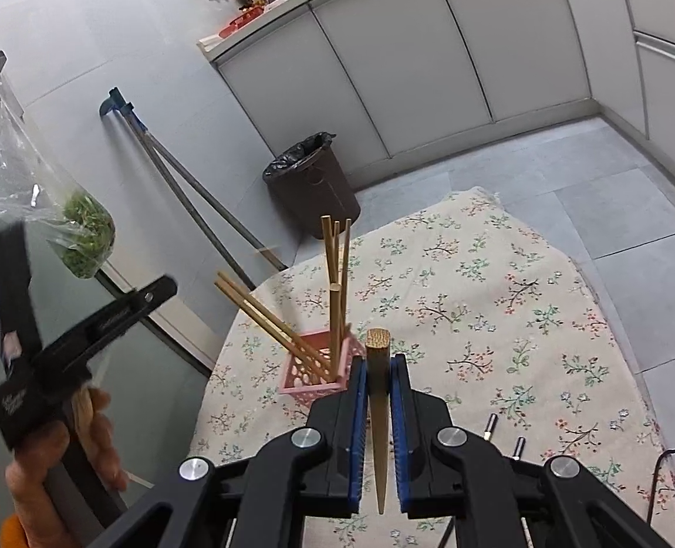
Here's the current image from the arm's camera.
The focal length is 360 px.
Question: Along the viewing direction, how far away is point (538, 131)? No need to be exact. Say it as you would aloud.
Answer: one hundred eleven centimetres

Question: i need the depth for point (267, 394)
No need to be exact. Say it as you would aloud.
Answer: fifty-one centimetres

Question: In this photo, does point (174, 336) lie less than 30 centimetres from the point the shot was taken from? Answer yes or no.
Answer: no

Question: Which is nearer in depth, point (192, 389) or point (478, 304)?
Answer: point (478, 304)

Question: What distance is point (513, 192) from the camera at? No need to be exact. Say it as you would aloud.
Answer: ninety-six centimetres

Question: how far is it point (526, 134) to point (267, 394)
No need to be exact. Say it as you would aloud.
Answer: one hundred twenty-two centimetres

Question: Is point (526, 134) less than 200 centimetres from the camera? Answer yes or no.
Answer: yes

